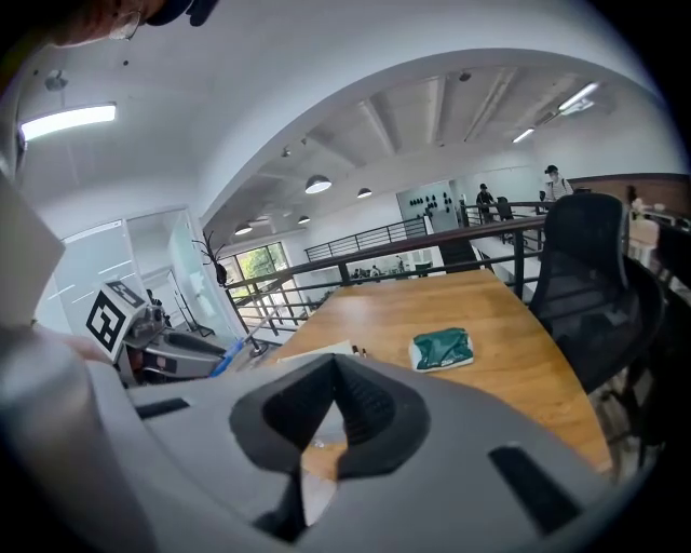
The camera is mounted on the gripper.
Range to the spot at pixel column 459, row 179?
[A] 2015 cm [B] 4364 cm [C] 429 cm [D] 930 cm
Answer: [C]
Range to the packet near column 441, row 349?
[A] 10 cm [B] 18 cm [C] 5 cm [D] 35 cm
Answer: [D]
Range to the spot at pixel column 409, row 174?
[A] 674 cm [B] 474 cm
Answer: [B]
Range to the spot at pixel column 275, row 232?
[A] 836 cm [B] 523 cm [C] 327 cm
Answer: [B]
